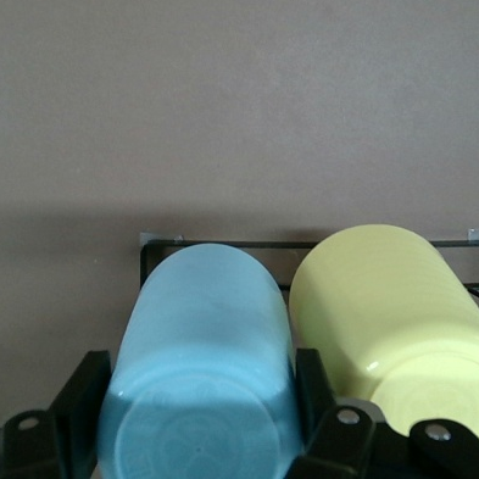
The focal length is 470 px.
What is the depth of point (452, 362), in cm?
14.1
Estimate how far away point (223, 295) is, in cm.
17.1
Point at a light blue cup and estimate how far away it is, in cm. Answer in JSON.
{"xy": [200, 405], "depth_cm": 13.0}
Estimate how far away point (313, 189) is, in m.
0.300
